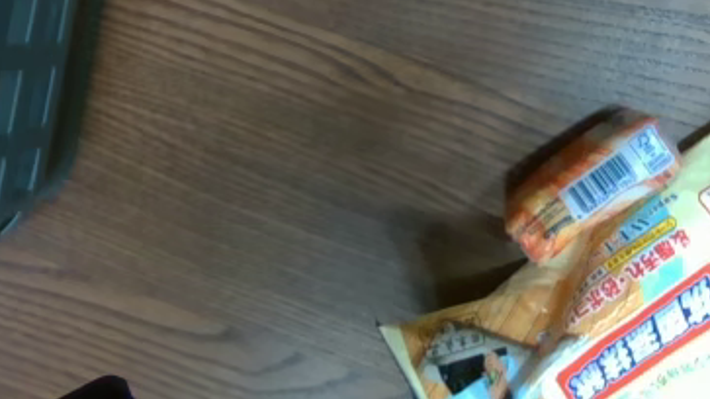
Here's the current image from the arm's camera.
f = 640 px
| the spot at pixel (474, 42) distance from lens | 291 millimetres |
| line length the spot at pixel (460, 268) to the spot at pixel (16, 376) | 256 millimetres |
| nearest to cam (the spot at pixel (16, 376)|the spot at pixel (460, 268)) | the spot at pixel (460, 268) |
